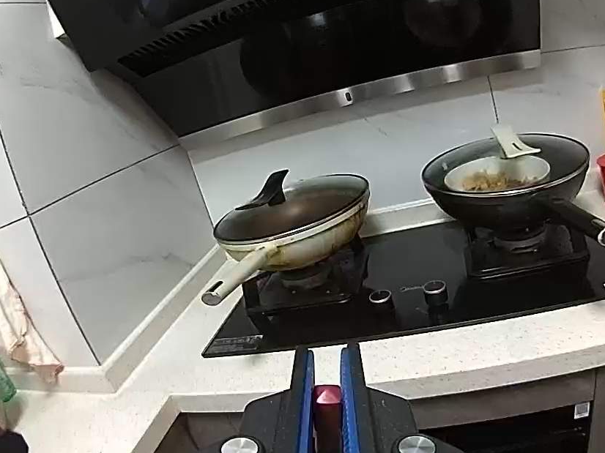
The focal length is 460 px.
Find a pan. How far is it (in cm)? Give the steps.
Pixel: (291, 227)
Edge pixels: (222, 247), (368, 187)
Size in pixels = sqrt((368 - 222)^2 + (247 - 187)^2) = 158 px
True size ≈ 29.7 cm
Distance from the camera = focal length * true size / size in pixels = 460 * 29.7 / 158 = 86.5 cm
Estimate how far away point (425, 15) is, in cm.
80.7
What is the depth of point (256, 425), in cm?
9.0
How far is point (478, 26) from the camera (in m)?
0.813
